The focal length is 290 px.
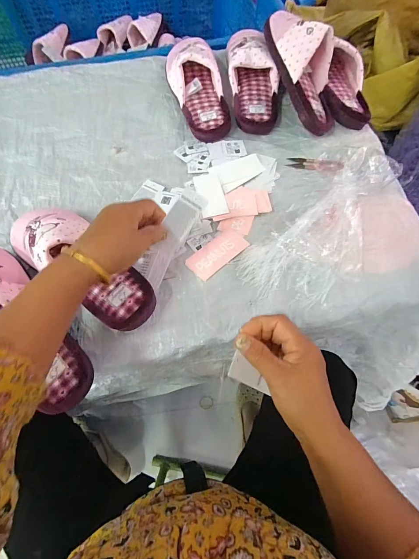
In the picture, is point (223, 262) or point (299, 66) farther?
point (299, 66)

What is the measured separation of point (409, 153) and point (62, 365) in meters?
1.061

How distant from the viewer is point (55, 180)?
1.720ft

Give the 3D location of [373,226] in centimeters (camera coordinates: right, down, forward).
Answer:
(25.2, -8.1, 44.5)

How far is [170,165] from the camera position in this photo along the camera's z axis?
1.768 ft

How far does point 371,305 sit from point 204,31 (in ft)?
4.423

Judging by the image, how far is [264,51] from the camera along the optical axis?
0.545 metres

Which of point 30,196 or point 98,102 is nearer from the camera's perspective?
point 30,196

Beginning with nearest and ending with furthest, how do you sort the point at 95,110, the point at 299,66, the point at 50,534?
the point at 50,534
the point at 299,66
the point at 95,110

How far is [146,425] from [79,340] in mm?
535

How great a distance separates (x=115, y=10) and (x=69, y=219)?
1360 mm

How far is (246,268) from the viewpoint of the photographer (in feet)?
1.425

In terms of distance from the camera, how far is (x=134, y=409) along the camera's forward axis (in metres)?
0.833

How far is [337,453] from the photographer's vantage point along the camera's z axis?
27.2 centimetres

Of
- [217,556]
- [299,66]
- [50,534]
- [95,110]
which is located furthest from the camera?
[95,110]

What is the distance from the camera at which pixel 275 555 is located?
24.5 centimetres

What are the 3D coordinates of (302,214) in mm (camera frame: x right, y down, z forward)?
(144, -102, 451)

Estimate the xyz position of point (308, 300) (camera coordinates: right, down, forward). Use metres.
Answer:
(0.141, 0.030, 0.412)

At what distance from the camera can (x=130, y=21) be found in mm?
999

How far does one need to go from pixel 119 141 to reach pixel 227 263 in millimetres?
335

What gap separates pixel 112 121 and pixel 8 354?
0.500 metres

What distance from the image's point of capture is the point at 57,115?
58.2 cm

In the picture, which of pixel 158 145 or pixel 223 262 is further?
pixel 158 145
